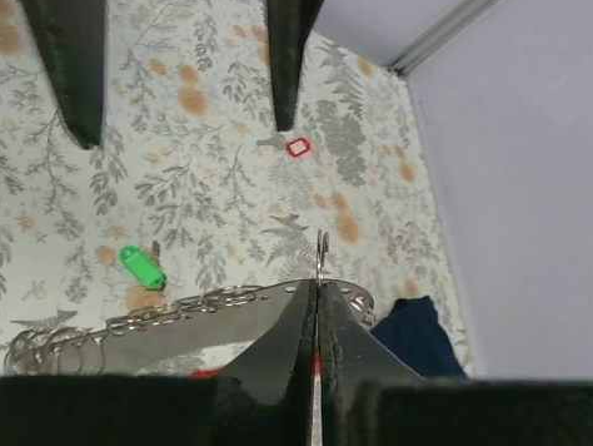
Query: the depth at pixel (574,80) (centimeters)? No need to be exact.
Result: Its depth is about 72 cm.
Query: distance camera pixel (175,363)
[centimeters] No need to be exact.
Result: It's about 46 cm away.
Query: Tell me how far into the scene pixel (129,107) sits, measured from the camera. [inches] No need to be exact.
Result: That's 21 in.
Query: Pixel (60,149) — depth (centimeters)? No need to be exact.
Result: About 48 cm.
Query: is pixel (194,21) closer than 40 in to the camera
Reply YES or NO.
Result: YES
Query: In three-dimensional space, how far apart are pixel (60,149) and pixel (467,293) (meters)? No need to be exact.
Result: About 0.63 m apart.
